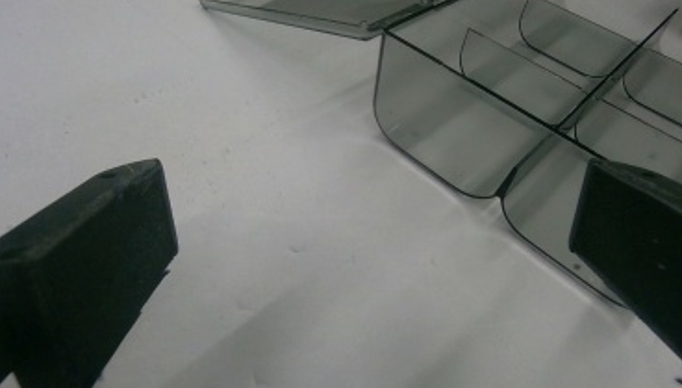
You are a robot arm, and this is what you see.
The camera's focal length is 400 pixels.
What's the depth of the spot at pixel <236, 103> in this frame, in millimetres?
Roughly 173 millimetres.

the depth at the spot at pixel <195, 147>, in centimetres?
Roughly 15.5 centimetres.

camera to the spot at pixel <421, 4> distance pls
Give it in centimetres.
Roughly 14.6 centimetres.

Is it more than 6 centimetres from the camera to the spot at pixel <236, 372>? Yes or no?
Yes.

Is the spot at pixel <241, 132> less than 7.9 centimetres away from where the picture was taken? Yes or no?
No.

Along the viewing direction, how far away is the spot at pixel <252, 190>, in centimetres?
Roughly 14.4 centimetres.

